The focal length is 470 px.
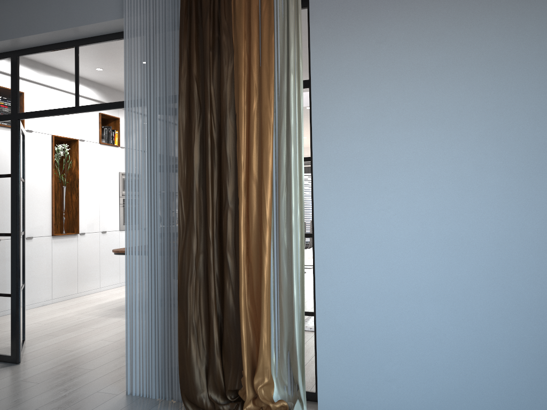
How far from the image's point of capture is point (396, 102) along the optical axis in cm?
279

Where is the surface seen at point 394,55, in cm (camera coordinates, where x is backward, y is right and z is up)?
(-280, 72, 81)

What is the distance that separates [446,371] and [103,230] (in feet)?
20.7

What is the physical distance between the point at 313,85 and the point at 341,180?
2.06 feet

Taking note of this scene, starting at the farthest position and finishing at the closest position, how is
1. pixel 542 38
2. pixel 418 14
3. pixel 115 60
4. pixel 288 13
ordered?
1. pixel 115 60
2. pixel 288 13
3. pixel 418 14
4. pixel 542 38

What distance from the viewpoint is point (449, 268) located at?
8.74 feet

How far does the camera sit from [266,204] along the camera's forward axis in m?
2.91

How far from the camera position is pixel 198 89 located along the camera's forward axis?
311 cm

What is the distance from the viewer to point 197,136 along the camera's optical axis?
308 cm

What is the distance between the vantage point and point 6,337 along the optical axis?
4.09m

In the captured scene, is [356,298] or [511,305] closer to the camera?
[511,305]

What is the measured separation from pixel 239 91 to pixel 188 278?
4.04 feet

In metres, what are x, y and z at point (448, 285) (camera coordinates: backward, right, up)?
(-2.66, 0.98, -0.53)

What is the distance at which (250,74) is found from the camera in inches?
119

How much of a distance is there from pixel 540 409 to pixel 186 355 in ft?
6.59

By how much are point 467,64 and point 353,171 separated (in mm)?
872

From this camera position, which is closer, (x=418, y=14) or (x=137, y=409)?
(x=418, y=14)

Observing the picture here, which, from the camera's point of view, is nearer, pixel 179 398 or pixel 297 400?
pixel 297 400

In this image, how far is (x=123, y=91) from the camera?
147 inches

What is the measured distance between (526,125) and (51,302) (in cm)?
637

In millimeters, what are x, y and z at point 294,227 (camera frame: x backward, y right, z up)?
(-2847, 127, -208)

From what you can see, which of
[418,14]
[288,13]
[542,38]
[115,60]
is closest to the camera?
[542,38]

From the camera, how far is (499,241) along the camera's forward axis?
258 centimetres
